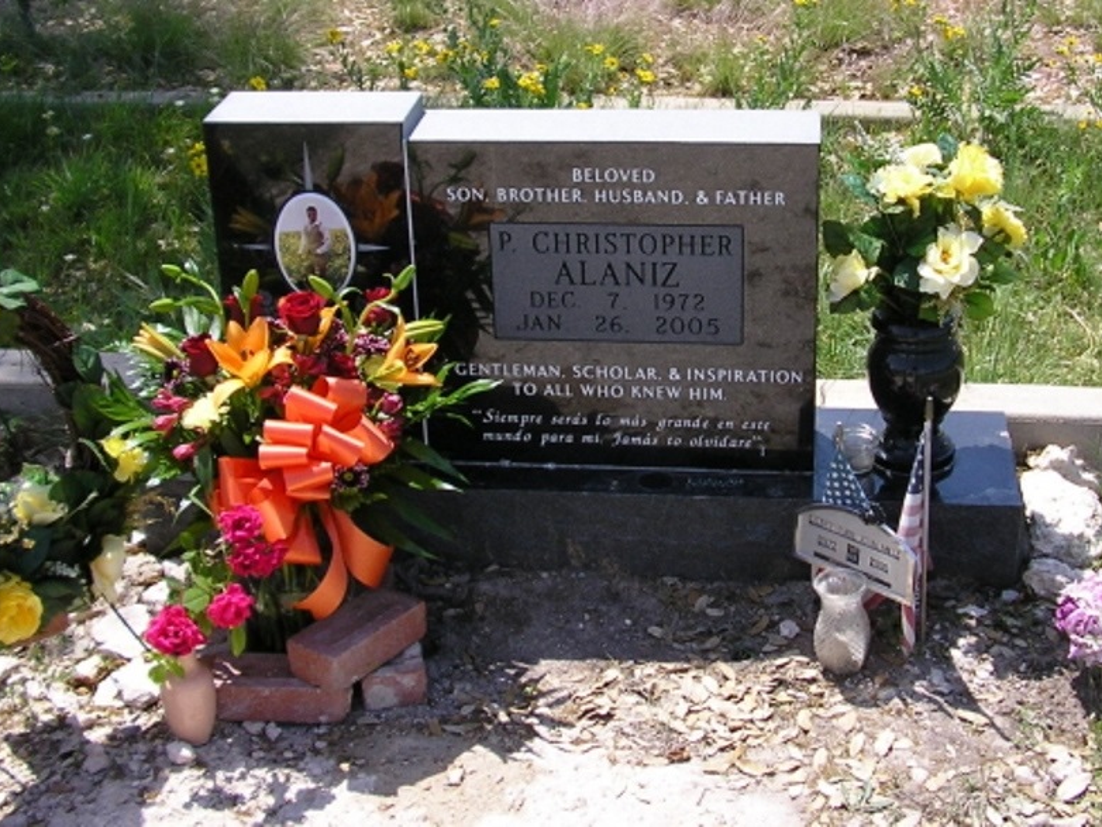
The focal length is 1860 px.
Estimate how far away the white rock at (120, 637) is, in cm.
459.4
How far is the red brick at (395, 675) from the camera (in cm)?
425.4
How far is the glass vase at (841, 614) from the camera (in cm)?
424.2
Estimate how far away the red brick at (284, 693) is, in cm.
421.5
